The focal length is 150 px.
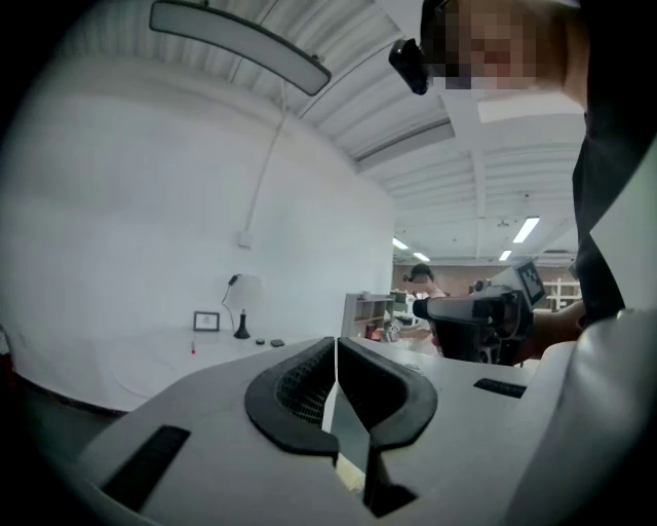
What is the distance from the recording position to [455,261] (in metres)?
4.162

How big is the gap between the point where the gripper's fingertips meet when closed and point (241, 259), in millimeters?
1008

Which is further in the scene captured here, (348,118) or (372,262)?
(372,262)

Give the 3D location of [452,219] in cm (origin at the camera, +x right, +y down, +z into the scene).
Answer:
(231.5, -83.7, 249.7)

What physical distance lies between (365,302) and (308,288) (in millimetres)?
767

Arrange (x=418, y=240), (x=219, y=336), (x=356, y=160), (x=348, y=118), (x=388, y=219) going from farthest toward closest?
(x=418, y=240), (x=388, y=219), (x=356, y=160), (x=348, y=118), (x=219, y=336)

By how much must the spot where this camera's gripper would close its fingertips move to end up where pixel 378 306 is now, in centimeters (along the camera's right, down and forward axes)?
(56.2, 48.8, 171.7)

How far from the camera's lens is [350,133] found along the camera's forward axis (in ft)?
4.357

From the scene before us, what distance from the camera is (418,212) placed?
2.558m

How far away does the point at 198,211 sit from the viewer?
29.00 inches

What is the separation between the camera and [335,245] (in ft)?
4.779

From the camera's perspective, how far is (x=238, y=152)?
2.822 feet

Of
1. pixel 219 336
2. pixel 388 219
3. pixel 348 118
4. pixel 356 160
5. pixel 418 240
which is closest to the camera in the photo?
pixel 219 336

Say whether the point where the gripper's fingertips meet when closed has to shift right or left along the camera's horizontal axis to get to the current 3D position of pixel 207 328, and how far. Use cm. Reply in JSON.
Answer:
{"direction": "left", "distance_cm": 74.0}

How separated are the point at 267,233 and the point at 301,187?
498 mm

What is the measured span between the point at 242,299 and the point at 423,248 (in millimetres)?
4889

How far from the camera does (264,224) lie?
1.020 m

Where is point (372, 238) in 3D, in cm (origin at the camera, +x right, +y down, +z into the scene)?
(49.4, -29.3, 185.7)

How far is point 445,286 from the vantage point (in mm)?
4557

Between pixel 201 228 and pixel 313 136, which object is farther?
pixel 313 136

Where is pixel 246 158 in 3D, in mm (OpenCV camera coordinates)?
(-604, -741, 903)

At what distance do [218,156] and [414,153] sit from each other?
5.478 feet

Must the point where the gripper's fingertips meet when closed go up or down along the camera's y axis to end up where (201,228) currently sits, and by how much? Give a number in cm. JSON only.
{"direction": "up", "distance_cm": 25.7}

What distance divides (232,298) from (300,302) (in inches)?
21.91

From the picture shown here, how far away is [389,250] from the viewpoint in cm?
214.7

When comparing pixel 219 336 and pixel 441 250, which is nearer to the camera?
pixel 219 336

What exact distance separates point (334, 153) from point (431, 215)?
2.174m
